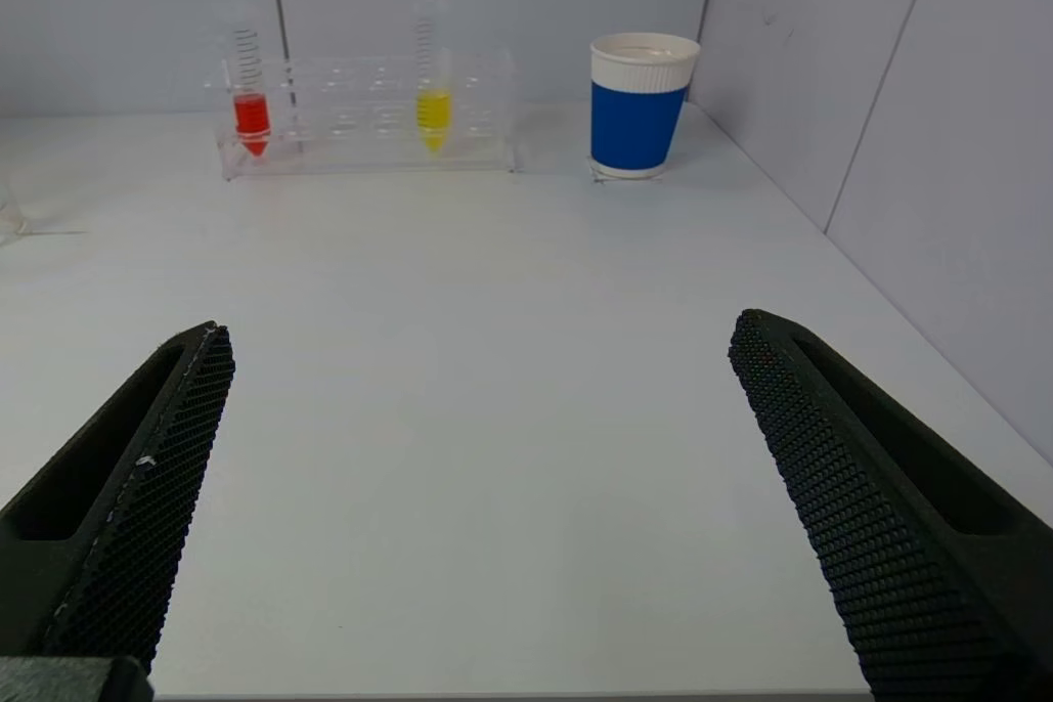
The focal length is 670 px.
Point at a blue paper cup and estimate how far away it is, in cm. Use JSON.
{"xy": [642, 66], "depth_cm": 45.7}
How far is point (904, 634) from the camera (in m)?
0.078
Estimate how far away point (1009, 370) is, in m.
0.304
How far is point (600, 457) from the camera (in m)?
0.293
